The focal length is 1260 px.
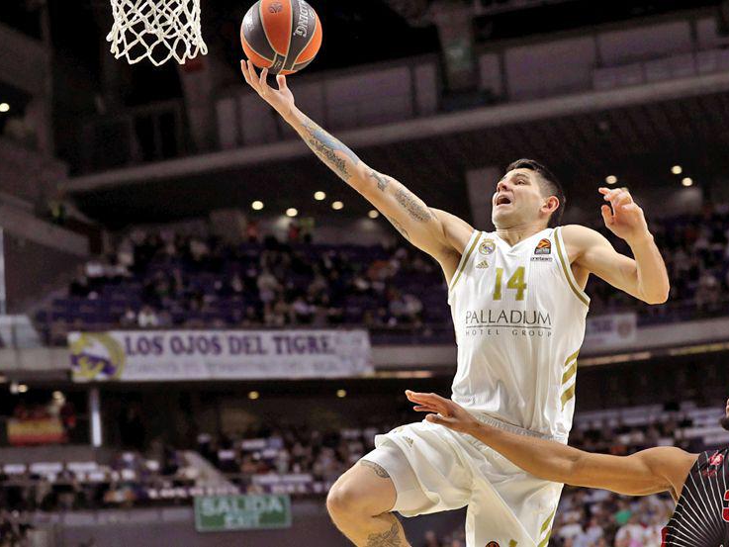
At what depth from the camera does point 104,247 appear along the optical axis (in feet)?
107

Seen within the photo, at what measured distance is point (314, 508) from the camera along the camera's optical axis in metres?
24.4

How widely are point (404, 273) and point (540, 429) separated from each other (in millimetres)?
25272

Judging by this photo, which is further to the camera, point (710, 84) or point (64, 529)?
point (710, 84)

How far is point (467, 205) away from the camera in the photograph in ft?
111

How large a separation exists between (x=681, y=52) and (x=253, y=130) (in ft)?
34.1

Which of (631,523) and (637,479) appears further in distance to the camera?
(631,523)

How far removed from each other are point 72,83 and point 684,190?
54.6ft

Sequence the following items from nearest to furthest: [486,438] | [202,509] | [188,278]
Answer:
[486,438]
[202,509]
[188,278]

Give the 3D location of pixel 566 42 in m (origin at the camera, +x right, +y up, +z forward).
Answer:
(4.66, 5.35, 29.12)

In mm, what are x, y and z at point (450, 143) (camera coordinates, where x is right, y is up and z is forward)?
(1992, 2999, 29199)

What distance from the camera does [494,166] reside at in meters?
30.8

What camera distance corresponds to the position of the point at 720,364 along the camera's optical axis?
30.7m

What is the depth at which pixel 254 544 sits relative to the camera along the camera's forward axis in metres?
23.8

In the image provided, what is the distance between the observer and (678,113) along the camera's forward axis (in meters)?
28.0

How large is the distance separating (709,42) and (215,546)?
1511cm

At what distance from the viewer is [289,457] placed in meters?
25.9

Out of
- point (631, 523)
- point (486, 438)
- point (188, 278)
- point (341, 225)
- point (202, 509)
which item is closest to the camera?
point (486, 438)

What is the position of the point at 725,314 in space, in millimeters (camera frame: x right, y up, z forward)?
(7856, -882, 27384)

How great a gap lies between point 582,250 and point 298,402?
26597mm

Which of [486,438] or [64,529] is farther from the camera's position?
[64,529]

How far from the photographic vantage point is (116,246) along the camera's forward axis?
33.3 meters

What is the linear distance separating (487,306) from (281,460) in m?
19.8
